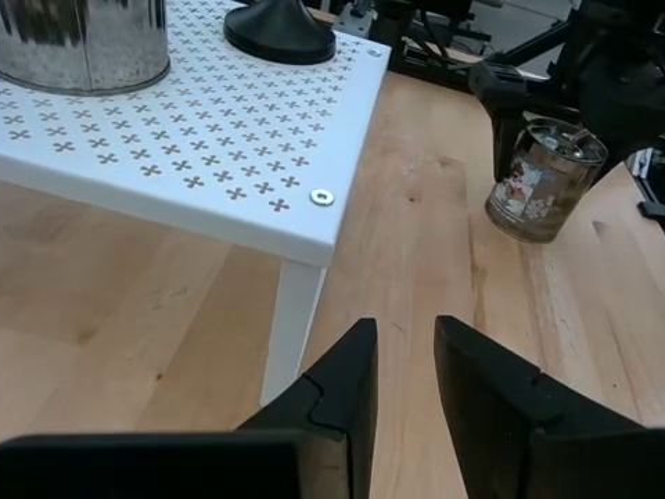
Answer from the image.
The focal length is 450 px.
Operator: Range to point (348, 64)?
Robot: 27.4 cm.
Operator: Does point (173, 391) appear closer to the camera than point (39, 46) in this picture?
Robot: No.
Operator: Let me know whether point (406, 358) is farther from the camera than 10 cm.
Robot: Yes.
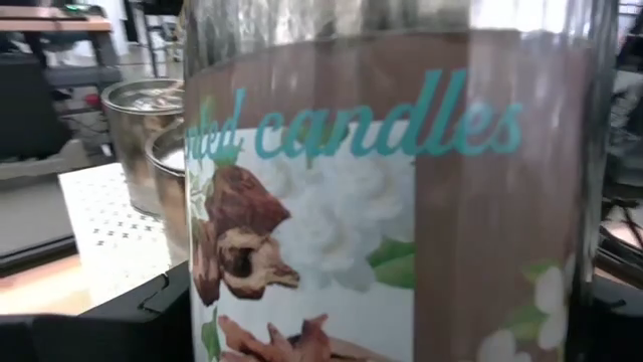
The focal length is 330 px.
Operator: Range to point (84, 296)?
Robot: 34.9 cm.
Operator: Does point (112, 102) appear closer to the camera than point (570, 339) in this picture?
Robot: No.
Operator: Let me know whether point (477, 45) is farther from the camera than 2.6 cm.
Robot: Yes.
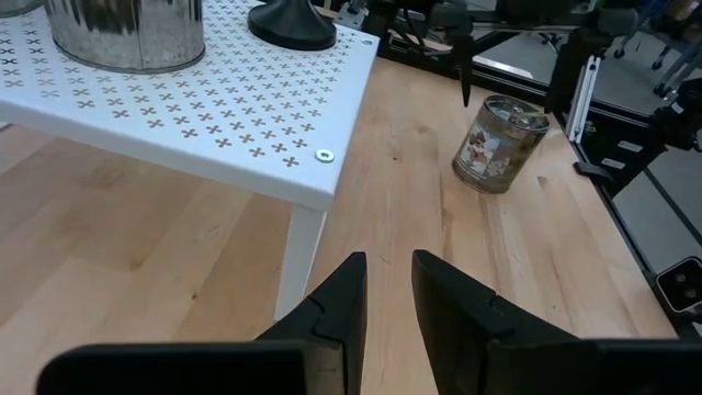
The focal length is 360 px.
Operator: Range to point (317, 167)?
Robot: 16.4 cm.
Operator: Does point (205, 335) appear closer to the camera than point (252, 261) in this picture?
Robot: Yes.
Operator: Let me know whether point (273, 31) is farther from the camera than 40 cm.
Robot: No.
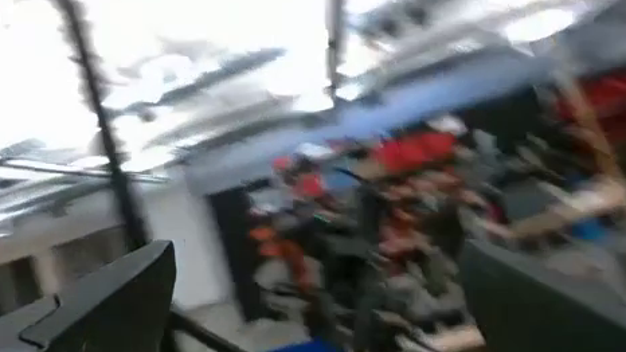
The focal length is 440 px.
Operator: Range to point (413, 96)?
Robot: 442.4 cm.
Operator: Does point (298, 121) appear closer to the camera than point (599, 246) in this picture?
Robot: No.
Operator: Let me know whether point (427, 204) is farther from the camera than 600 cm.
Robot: No.
